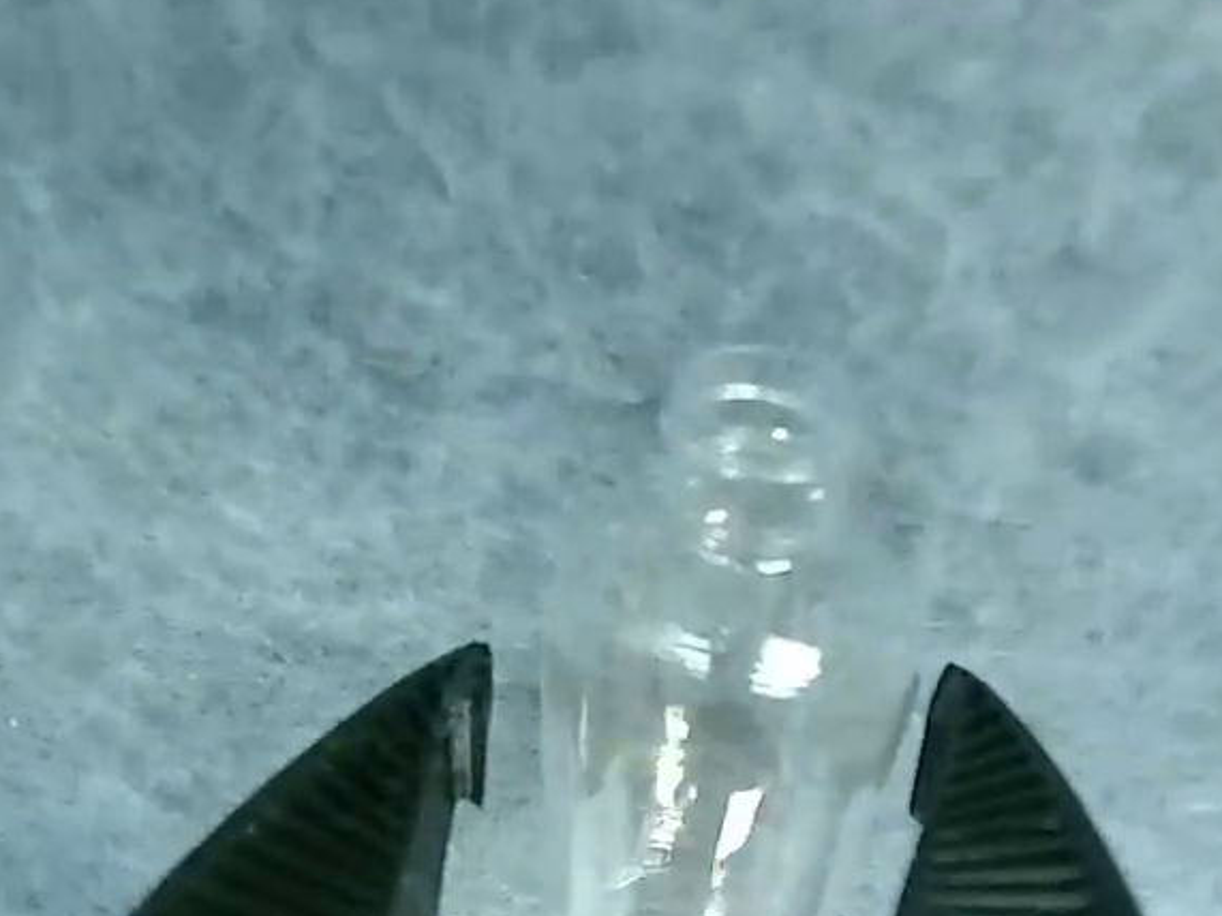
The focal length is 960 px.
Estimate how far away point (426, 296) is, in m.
0.112
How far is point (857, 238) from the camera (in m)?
0.101
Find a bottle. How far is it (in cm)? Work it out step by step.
Pixel: (720, 739)
Edges: (544, 679), (908, 679)
Size in pixels = 908 - 544 = 364 px
True size: about 5.0 cm
Depth = focal length * true size / size in pixels = 960 * 5.0 / 364 = 13.2 cm
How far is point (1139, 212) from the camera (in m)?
0.095
